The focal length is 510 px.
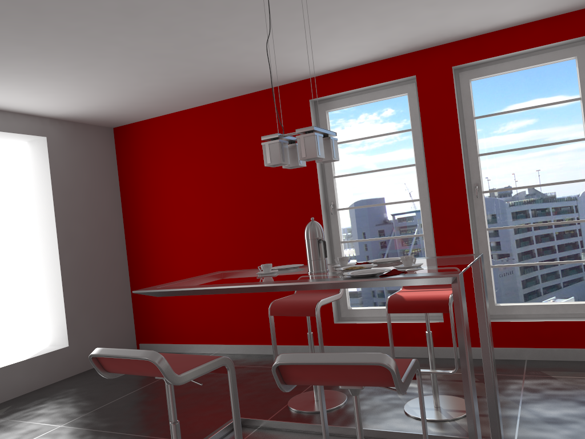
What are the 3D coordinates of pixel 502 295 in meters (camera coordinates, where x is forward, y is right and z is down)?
(4.17, 1.73, 0.62)

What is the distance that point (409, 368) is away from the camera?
170 centimetres

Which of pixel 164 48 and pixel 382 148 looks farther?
pixel 382 148

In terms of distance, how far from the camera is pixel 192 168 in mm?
5386

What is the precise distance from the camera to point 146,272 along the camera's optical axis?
5736 millimetres

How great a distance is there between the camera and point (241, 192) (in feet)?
16.8

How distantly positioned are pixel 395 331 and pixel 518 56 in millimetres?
2488

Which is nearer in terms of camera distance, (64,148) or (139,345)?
(64,148)

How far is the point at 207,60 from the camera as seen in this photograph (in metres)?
3.95

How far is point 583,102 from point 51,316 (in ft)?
17.0

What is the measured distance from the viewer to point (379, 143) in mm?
4586

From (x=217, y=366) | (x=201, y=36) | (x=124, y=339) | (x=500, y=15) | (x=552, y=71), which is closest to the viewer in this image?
(x=217, y=366)

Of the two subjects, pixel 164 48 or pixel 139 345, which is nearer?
pixel 164 48

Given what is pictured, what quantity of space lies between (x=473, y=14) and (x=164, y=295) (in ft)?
9.33

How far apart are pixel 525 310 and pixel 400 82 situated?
2.19 meters

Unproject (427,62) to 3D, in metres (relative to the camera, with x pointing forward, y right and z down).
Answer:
(4.24, 1.13, -1.31)

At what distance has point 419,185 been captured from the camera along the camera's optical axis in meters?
4.42

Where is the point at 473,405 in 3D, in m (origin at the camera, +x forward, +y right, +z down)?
(1.95, 0.70, 0.72)

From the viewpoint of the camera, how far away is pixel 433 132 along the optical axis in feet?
13.9

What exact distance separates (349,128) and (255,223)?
131 cm

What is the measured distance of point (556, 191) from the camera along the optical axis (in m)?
3.96

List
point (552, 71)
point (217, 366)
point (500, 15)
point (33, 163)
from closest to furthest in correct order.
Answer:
point (217, 366)
point (500, 15)
point (552, 71)
point (33, 163)

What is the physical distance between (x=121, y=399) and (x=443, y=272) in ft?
10.3
